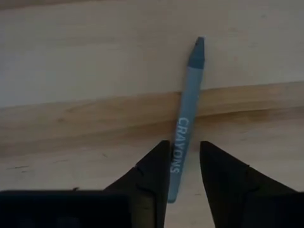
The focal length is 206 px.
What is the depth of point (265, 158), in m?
0.119
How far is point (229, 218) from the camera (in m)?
0.069
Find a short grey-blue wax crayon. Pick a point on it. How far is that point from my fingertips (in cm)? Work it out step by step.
Where the fingertips would meet: at (187, 151), depth ≈ 11.0 cm
Short grey-blue wax crayon: at (185, 120), depth ≈ 10.5 cm
Ahead = object depth - fingertip depth = 10.5 - 11.0 = -0.5 cm
Right of the fingertips ≈ -0.2 cm
Down from the fingertips ≈ -1.7 cm
Total distance = sqrt(ahead^2 + right^2 + down^2) = sqrt((-0.5)^2 + (-0.2)^2 + (-1.7)^2) = 1.8 cm
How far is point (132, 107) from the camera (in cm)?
10.7
